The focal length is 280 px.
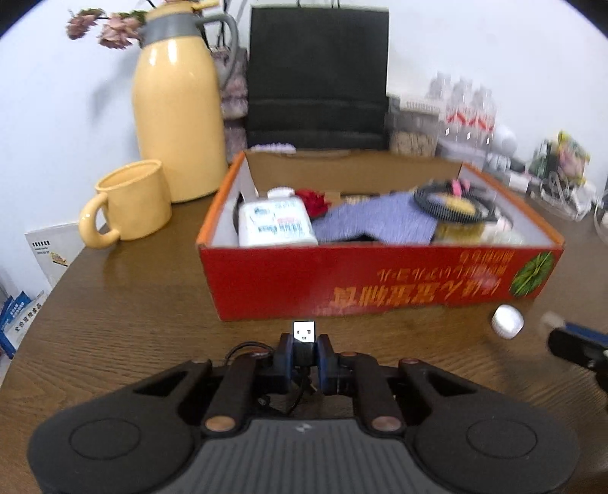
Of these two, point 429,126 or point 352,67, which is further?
point 429,126

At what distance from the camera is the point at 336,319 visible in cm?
21.8

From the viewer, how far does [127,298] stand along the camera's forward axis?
0.233m

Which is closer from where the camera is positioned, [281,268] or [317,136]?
[281,268]

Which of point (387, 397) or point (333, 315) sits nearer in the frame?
point (387, 397)

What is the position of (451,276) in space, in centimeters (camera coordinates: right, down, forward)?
(11.3, 0.2, 19.6)

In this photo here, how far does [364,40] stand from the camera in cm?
36.3

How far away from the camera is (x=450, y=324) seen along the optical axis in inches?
8.31

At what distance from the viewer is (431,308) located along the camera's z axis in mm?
225

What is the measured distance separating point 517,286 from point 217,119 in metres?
0.436

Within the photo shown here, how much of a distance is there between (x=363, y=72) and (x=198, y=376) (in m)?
0.529

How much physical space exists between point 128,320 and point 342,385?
20.6 cm

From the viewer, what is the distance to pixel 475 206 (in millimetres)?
249

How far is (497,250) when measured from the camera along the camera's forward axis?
7.11 inches

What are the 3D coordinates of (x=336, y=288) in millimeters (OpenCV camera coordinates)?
(22, 10, 195)

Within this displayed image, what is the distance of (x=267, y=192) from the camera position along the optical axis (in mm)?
377

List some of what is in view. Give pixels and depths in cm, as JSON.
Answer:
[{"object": "USB plug", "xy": [304, 331], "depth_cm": 13.5}, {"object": "red box", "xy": [380, 281], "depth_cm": 19.3}]

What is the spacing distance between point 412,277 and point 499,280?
93 millimetres
